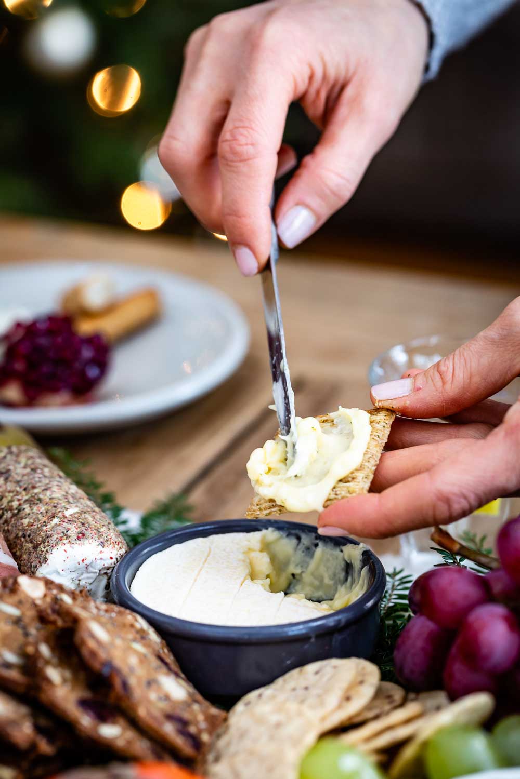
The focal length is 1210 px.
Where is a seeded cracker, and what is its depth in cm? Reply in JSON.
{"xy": [141, 674], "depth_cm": 39.3}
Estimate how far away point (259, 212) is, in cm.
52.4
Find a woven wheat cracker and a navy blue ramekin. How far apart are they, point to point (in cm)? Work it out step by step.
Woven wheat cracker: at (351, 478), depth: about 44.1 cm
Navy blue ramekin: at (252, 646), depth: about 41.4 cm
Offset across the image: about 6.6 cm
Depth offset = 44.1 - 41.4 = 2.7 cm
Distance = sqrt(offset across the image^2 + depth offset^2) = sqrt(6.6^2 + 2.7^2) = 7.1 cm
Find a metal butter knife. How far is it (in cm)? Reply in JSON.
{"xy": [276, 341], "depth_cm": 48.4}
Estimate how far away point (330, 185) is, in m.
0.585
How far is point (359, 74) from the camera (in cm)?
59.8
